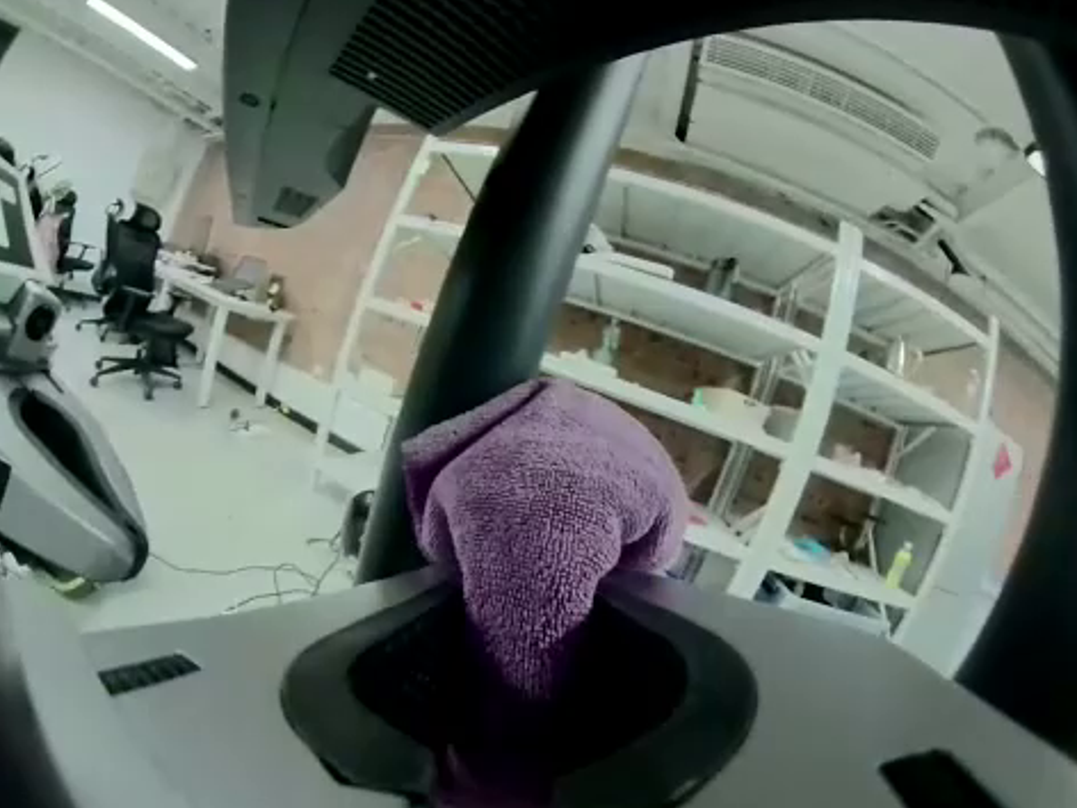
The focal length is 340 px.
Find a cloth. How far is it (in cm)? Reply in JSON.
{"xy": [546, 491], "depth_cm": 9.3}
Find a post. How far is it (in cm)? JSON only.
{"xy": [509, 272], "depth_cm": 12.5}
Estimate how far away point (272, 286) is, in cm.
232.0
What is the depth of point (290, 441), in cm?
200.2
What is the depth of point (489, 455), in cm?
10.1
